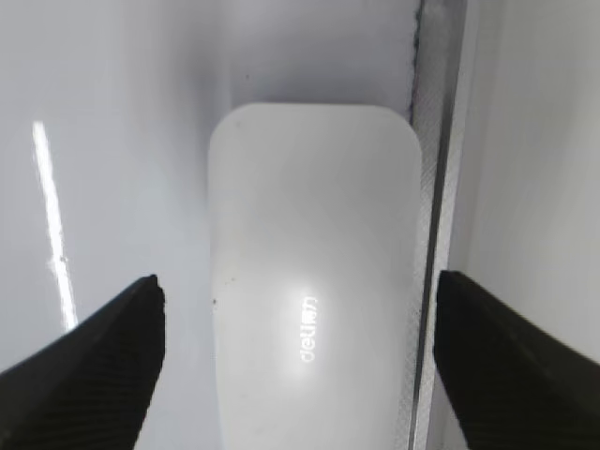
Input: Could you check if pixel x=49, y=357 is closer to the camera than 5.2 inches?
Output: Yes.
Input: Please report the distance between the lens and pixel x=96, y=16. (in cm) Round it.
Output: Estimated at 16 centimeters.
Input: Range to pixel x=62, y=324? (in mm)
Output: About 199 millimeters from the camera.
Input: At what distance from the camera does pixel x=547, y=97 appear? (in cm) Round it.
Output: Pixel x=547, y=97 sits about 16 centimeters away.
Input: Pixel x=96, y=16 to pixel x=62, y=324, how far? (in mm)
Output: My estimate is 127 millimeters.
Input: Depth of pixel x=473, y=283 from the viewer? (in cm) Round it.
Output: Roughly 11 centimeters from the viewpoint.
